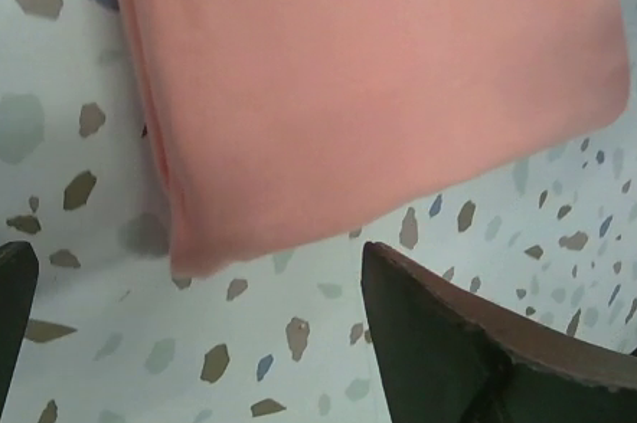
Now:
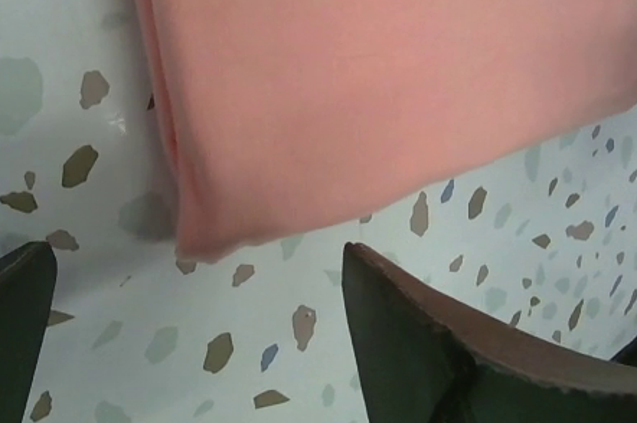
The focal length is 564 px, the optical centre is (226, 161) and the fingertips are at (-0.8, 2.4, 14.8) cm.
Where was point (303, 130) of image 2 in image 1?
[286, 149]
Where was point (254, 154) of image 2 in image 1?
[239, 178]
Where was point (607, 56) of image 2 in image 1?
[584, 75]
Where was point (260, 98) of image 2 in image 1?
[243, 125]
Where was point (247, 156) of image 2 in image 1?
[232, 175]
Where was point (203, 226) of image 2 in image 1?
[193, 242]
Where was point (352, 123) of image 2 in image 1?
[332, 146]
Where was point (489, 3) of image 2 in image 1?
[463, 30]
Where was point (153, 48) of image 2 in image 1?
[144, 81]
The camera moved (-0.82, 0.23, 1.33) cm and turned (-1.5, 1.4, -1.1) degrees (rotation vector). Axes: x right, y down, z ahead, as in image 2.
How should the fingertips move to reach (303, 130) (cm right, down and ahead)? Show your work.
Same point in image 1: (286, 149)
Lens distortion: small
Without the rotation = (286, 149) rotated by (1.5, -1.4, 1.1) degrees = (273, 135)
Parallax in x = 273 - 303 = -30 px
Pixels from centre = 273 - 226 = 47 px
Depth = (focal length * move right - pixels from centre * move ahead) / parallax = (564 * (-0.82) - 47 * 1.33) / (-30) = (-462.48 - 62.51) / (-30) = -524.99 / (-30) = 17.5 cm
Right of the camera = (x - centre x) * depth / focal length = (303 - 226) * 17.5 / 564 = 2.4 cm
Down from the camera = (y - centre y) * depth / focal length = (130 - 161) * 17.5 / 564 = -1.0 cm
Offset = (right, down, depth) - fingertips = (2.4, -1.0, 17.5) - (-0.8, 2.4, 14.8) = (3.2, -3.4, 2.7) cm
Between the fingers? no
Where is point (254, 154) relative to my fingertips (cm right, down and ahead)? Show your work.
Same point in image 1: (239, 178)
Lens distortion: small
Without the rotation = (239, 178) rotated by (1.5, -1.4, 1.1) degrees = (225, 163)
Parallax in x = 225 - 254 = -29 px
Pixels from centre = 225 - 226 = -1 px
Depth = (focal length * move right - pixels from centre * move ahead) / parallax = (564 * (-0.82) - (-1) * 1.33) / (-29) = (-462.48 - (-1.33)) / (-29) = -461.15 / (-29) = 15.9 cm
Right of the camera = (x - centre x) * depth / focal length = (254 - 226) * 15.9 / 564 = 0.8 cm
Down from the camera = (y - centre y) * depth / focal length = (154 - 161) * 15.9 / 564 = -0.2 cm
Offset = (right, down, depth) - fingertips = (0.8, -0.2, 15.9) - (-0.8, 2.4, 14.8) = (1.6, -2.6, 1.1) cm
Between the fingers? no
